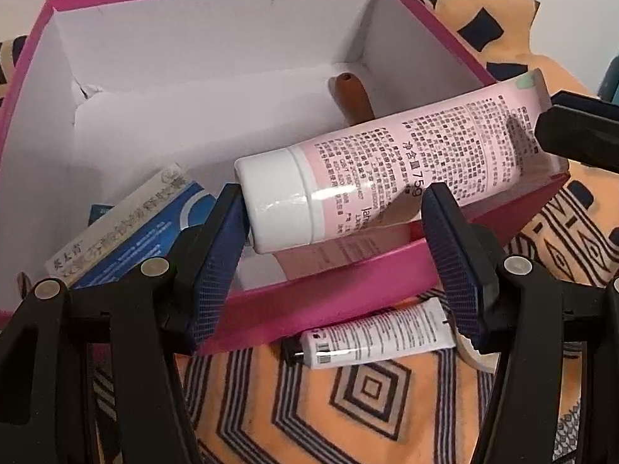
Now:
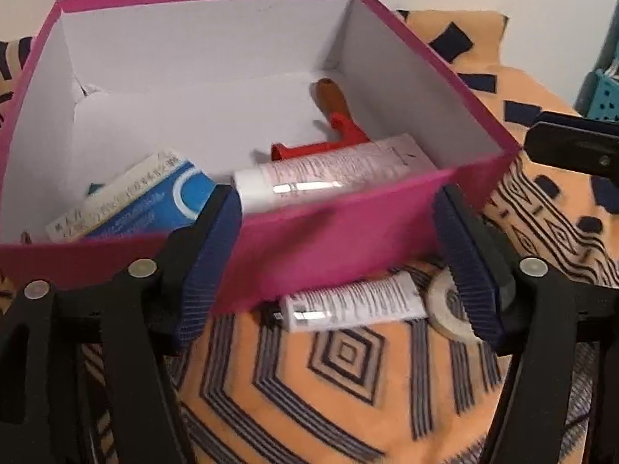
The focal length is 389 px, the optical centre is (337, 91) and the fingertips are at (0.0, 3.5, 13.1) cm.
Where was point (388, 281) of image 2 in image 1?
[416, 310]
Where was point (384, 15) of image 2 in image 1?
[410, 2]
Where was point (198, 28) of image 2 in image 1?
[205, 21]
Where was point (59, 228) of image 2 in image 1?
[58, 266]
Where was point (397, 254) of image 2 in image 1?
[425, 277]
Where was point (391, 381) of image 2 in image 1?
[417, 415]
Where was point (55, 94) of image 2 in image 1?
[52, 97]
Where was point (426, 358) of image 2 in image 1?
[453, 390]
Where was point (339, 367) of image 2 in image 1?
[362, 402]
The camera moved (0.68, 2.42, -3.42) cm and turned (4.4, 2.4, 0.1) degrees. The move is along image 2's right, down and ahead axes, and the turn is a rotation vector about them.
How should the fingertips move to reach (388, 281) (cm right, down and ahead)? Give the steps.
Same point in image 1: (416, 310)
Lens distortion: too large to triangulate
Estimated depth ≈ 23.3 cm
Right of the camera ≈ 3.4 cm
Down from the camera ≈ 12.5 cm
From the fingertips = (right, down, depth) − fingertips = (3.4, 12.5, 23.3) − (0.0, 3.5, 13.1) = (3.4, 9.0, 10.2) cm
Would the fingertips close on that exact spot? no
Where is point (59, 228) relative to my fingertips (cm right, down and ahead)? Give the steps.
Same point in image 1: (58, 266)
Lens distortion: too large to triangulate
Estimated depth ≈ 17.1 cm
Right of the camera ≈ -16.0 cm
Down from the camera ≈ 7.9 cm
From the fingertips = (right, down, depth) − fingertips = (-16.0, 7.9, 17.1) − (0.0, 3.5, 13.1) = (-16.0, 4.4, 4.0) cm
Would the fingertips close on that exact spot? no
